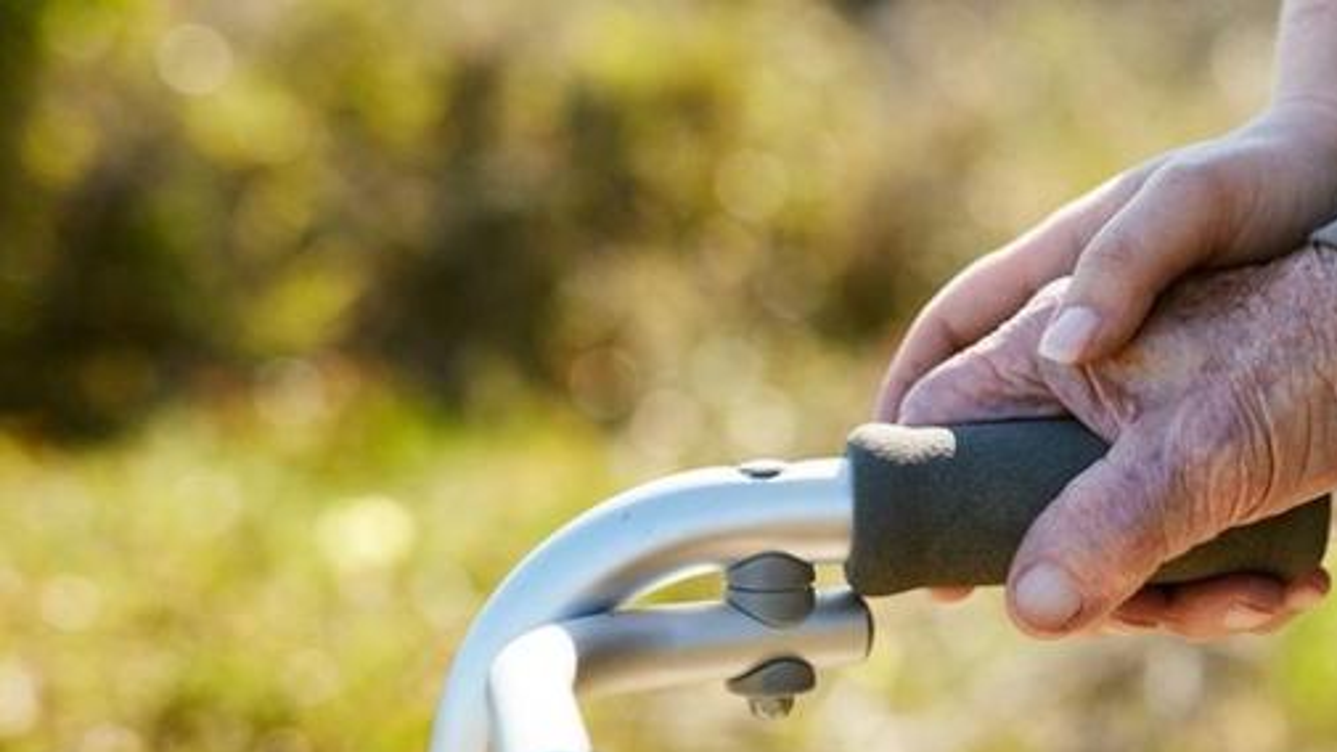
Point <1250, 575> from the handle grip at <1002, 499>, distance (centimeters)?
8.1
Depth to the handle grip at <1002, 499>, please. (Unit: centimeters)
109.4
Tell me how far into the scene point <1264, 470> sits, measured from the camera. (Unit: centimeters)
110.7
